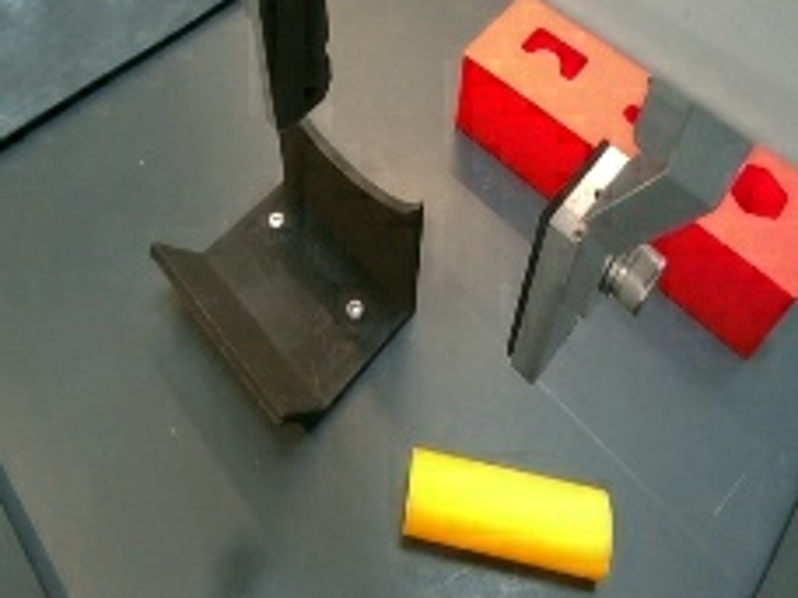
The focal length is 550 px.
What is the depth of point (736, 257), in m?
0.305
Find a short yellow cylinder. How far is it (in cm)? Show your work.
Position in the image: (512, 515)
Endpoints: (409, 493), (610, 539)
Size in the image = √((610 - 409)² + (539 - 493)²) = 206 px
True size ≈ 9.8 cm
Depth = focal length · true size / size in the image = 550 · 9.8 / 206 = 26.2 cm
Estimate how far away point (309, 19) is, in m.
0.160
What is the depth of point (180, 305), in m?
0.345
